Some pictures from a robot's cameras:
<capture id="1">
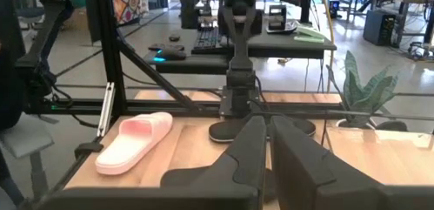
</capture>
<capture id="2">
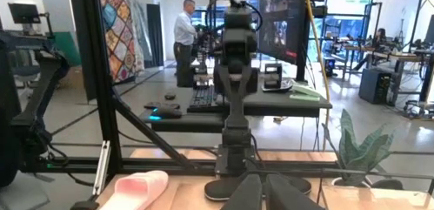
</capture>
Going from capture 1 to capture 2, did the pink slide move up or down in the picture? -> down
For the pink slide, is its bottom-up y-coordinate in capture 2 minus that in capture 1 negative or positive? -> negative
